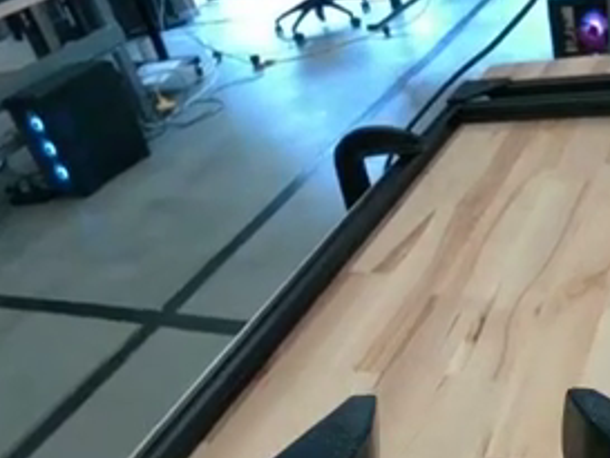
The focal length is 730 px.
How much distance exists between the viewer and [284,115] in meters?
3.803

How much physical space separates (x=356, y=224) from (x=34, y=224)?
3031 millimetres

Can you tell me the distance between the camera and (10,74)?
12.020 feet

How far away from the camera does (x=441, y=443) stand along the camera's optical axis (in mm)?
416

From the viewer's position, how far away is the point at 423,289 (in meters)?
0.564

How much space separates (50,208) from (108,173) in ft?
1.014

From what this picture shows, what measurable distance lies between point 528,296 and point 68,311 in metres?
2.317

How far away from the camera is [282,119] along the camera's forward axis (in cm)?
374.5

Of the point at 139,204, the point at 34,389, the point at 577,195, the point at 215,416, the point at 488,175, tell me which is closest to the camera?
the point at 215,416

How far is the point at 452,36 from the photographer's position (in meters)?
4.189

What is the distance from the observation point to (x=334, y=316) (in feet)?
1.857

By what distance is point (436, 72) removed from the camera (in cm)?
371.8

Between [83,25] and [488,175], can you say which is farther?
[83,25]

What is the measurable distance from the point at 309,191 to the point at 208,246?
0.471 meters

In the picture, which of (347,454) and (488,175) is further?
(488,175)

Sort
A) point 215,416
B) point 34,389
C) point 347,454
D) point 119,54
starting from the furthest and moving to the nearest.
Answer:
1. point 119,54
2. point 34,389
3. point 215,416
4. point 347,454

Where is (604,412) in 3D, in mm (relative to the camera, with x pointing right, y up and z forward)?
(40, -24, 90)

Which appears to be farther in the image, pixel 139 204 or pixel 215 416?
pixel 139 204

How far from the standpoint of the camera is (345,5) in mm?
5113

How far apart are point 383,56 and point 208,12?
2.179 meters

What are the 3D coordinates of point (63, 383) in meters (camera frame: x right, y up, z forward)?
(-0.702, -0.459, 2.205)

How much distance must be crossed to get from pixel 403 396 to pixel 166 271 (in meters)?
2.269

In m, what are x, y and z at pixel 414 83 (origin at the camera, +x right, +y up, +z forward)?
(0.559, 0.724, 3.673)
